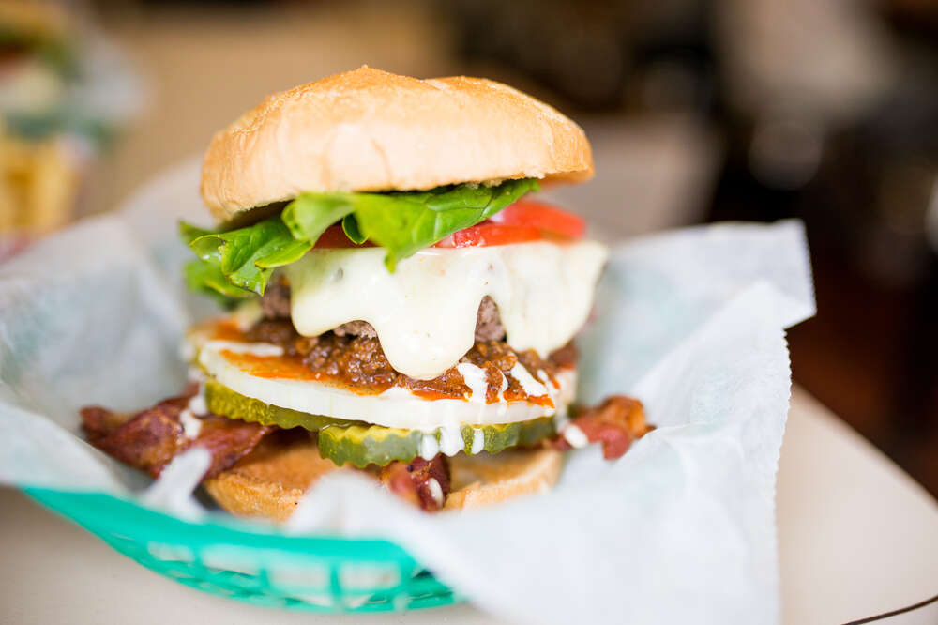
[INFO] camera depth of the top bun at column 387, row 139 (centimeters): 33.8
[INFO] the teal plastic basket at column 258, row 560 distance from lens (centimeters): 29.4
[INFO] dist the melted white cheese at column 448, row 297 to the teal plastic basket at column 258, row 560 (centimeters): 10.2
